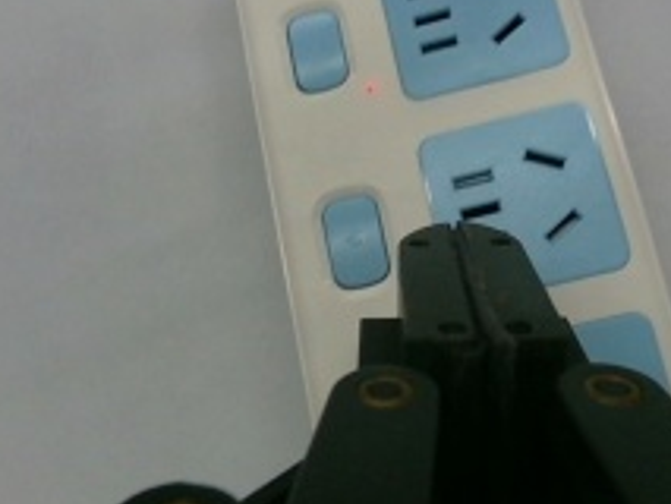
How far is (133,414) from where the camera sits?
17.2cm

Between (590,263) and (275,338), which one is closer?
(590,263)

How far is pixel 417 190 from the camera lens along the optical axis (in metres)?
0.133

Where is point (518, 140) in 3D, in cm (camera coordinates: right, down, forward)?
(3.6, -2.2, 13.0)

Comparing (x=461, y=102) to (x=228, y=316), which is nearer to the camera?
(x=461, y=102)

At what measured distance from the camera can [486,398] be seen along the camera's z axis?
0.077 m

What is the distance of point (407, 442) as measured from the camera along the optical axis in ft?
0.208

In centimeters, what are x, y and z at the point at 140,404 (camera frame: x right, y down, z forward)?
(-4.7, 3.7, 17.2)

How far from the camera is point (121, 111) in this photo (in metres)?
0.186

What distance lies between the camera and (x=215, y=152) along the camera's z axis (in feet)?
0.583

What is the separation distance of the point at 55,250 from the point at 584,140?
13.4 cm

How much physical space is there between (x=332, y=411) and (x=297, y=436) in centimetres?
9.6

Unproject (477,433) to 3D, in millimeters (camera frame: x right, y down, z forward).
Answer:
(16, 21, 77)

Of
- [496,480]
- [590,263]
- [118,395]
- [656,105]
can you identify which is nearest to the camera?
[496,480]

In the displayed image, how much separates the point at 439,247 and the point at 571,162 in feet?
0.149

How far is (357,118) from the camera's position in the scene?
139 mm

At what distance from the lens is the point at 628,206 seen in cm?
12.3

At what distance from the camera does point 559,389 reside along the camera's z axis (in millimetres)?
71

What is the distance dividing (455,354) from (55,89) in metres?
0.157

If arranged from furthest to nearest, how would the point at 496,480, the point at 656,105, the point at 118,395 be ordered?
the point at 118,395 → the point at 656,105 → the point at 496,480

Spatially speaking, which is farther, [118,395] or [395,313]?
[118,395]

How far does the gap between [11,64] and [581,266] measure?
0.163 meters
